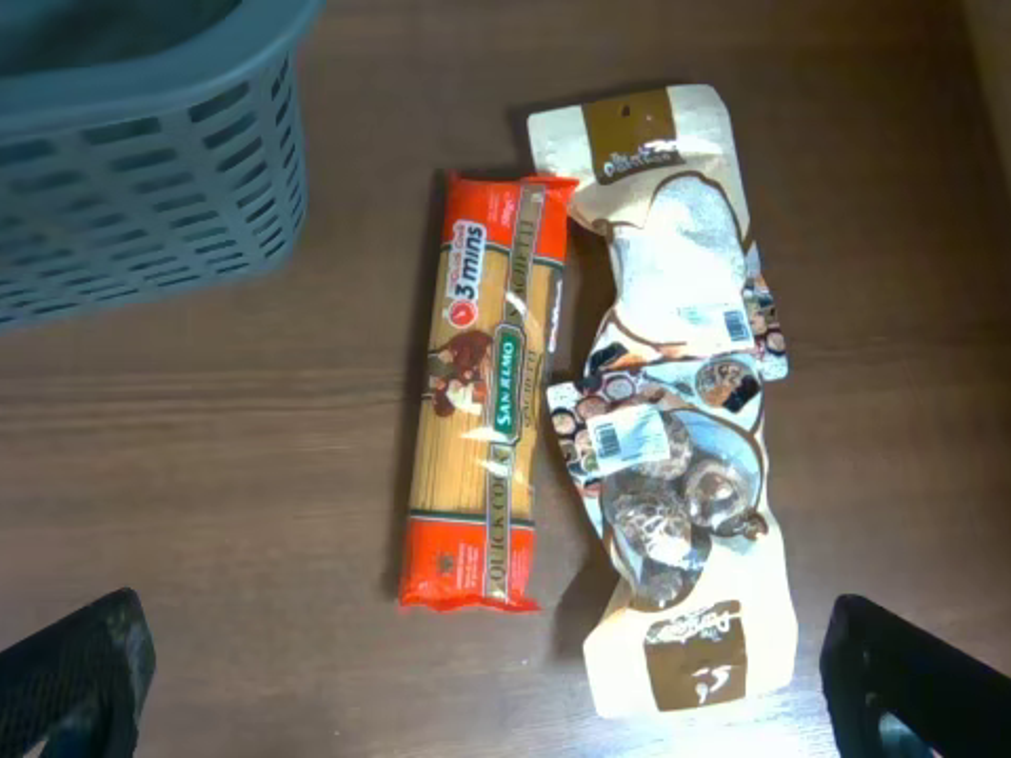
What's the actual width across the slim orange spaghetti packet at (502, 262), in mm? A rough figure will do. Digits only. Answer: 77
How long is the slim orange spaghetti packet at (502, 262), in mm? A rough figure will do. Digits only. Answer: 281
